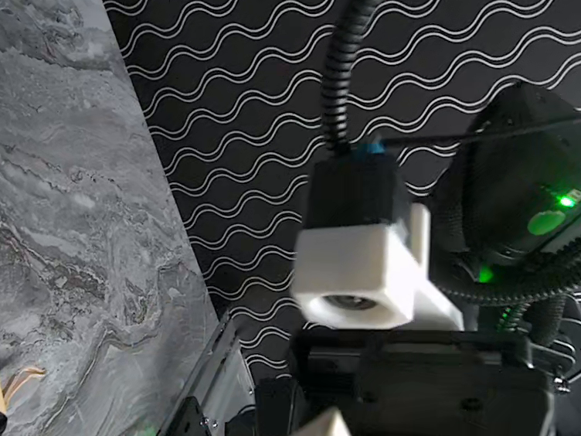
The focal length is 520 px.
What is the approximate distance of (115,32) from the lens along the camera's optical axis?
749 mm

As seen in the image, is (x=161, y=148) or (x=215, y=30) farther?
(x=161, y=148)

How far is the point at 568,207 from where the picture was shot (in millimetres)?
216

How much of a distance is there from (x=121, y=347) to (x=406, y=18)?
498mm

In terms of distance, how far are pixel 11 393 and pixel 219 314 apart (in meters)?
0.449

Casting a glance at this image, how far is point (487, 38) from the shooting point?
2.152 feet

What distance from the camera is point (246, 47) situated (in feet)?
2.341

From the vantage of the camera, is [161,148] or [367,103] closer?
[367,103]

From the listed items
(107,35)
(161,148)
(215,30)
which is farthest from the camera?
(161,148)

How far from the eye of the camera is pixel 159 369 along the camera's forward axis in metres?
0.584

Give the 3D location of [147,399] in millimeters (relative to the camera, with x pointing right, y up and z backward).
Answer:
(-156, -184, -543)

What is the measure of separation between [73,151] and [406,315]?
1.521 ft

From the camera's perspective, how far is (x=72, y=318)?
0.462 meters

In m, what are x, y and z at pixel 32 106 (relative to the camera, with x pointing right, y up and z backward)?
(-0.242, 0.096, -0.492)

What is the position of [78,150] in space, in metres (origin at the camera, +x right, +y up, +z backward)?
(-0.221, 0.064, -0.542)

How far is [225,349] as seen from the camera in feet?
2.544

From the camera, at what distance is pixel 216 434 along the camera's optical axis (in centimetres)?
67.4

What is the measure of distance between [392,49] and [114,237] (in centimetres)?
40.5

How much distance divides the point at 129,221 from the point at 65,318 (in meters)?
0.170

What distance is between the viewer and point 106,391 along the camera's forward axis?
482 mm

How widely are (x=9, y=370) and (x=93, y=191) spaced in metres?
0.217

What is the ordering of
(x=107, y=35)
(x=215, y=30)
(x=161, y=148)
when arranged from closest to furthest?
(x=107, y=35), (x=215, y=30), (x=161, y=148)
